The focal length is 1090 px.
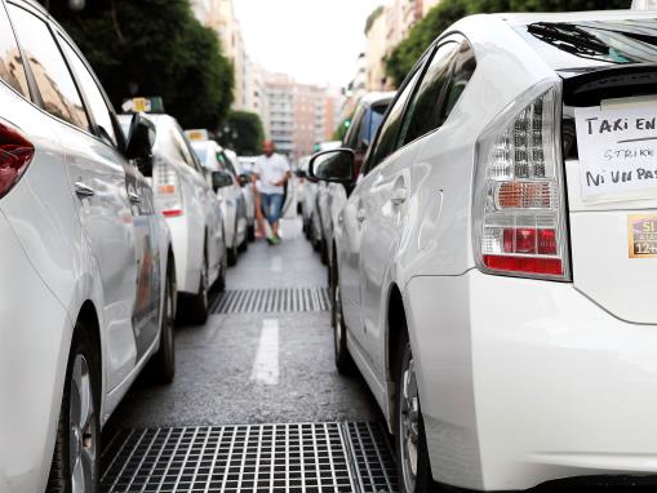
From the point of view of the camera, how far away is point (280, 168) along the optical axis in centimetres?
1912

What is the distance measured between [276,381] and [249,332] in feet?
6.75

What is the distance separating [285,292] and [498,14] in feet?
25.2

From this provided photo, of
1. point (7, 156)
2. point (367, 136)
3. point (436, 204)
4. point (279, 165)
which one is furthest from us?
point (279, 165)

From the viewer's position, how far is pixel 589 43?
304cm

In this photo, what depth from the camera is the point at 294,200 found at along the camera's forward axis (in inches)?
1559

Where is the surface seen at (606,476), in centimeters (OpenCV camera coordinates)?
(67, 56, 262)

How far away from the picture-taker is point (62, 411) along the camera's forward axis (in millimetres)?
2925

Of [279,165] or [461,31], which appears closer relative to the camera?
[461,31]

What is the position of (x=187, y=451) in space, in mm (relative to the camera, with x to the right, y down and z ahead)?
(-594, 863, 4585)

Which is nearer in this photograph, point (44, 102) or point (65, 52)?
point (44, 102)

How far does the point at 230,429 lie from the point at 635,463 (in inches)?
107

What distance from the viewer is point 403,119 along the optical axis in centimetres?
440

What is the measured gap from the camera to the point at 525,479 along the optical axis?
2677mm

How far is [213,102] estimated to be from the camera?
154 ft

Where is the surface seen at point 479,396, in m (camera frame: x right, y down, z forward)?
(0.37, 0.37, 2.66)

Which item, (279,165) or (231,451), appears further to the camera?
(279,165)

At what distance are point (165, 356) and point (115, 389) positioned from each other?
6.96 ft

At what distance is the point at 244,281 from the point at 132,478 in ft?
26.8

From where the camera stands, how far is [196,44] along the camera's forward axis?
41662mm

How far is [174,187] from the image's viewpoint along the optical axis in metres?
7.93

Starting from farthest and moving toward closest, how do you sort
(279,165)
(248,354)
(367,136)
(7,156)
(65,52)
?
1. (279,165)
2. (367,136)
3. (248,354)
4. (65,52)
5. (7,156)

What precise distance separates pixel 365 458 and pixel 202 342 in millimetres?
3505
